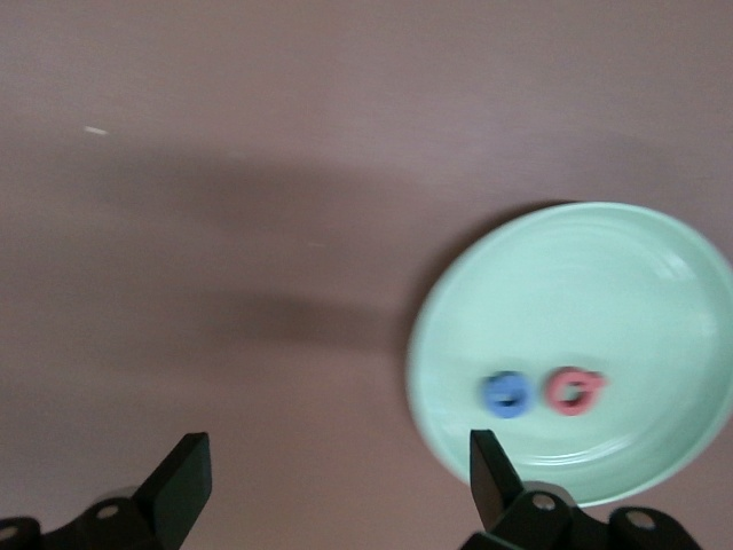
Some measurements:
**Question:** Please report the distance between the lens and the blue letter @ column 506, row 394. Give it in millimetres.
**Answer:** roughly 281mm

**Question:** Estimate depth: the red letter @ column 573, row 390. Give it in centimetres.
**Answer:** roughly 28.2cm

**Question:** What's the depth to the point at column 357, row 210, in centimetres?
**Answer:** roughly 26.1cm

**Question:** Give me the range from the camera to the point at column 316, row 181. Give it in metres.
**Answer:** roughly 0.257m

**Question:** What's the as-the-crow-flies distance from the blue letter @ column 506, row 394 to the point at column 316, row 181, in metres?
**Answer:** roughly 0.177m

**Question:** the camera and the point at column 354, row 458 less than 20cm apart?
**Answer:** no

